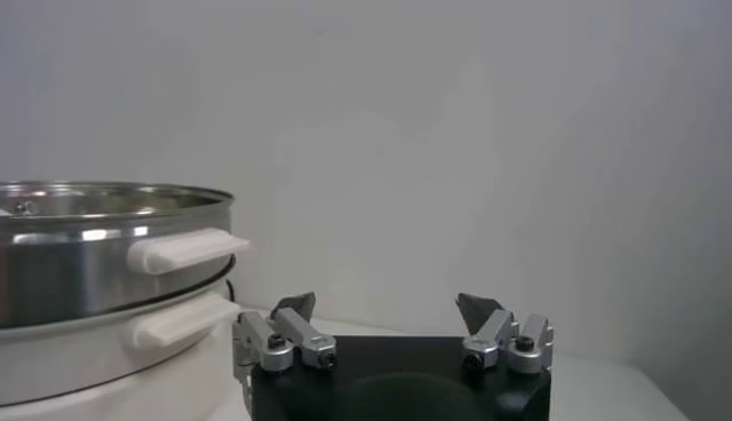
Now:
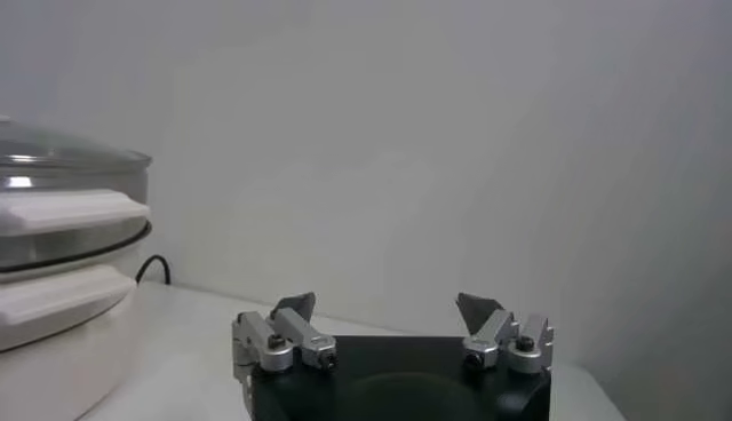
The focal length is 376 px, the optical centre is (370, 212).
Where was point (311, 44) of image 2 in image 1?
[356, 77]
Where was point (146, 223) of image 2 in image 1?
[232, 252]
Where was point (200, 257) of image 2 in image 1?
[262, 278]
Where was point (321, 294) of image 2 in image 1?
[377, 307]
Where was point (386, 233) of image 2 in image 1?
[435, 248]
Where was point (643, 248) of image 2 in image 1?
[688, 250]
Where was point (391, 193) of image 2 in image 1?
[439, 210]
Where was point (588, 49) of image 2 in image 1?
[620, 66]
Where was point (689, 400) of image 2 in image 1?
out of view
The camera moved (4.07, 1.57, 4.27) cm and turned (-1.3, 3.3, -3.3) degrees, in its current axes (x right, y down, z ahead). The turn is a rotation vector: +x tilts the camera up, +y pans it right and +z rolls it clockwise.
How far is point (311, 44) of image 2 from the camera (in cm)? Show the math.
Match in image 1: (356, 77)
Lens distortion: small
Corrected for the turn = (356, 77) rotated by (1.3, -3.3, 3.3) degrees = (342, 66)
Shift in x = 342 - 311 = 31 px
Pixels from centre = 342 - 370 = -28 px
Depth = (focal length * move right - pixels from centre * move ahead) / shift = (376 * 4.07 - (-28) * 4.27) / 31 = (1530.32 - (-119.56)) / 31 = 1649.88 / 31 = 53.2 cm
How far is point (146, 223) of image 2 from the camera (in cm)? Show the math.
Match in image 1: (232, 252)
Lens distortion: small
Corrected for the turn = (232, 252) rotated by (1.3, -3.3, 3.3) degrees = (205, 235)
Shift in x = 205 - 146 = 59 px
Pixels from centre = 205 - 370 = -165 px
Depth = (focal length * move right - pixels from centre * move ahead) / shift = (376 * 4.07 - (-165) * 4.27) / 59 = (1530.32 - (-704.55)) / 59 = 2234.87 / 59 = 37.9 cm
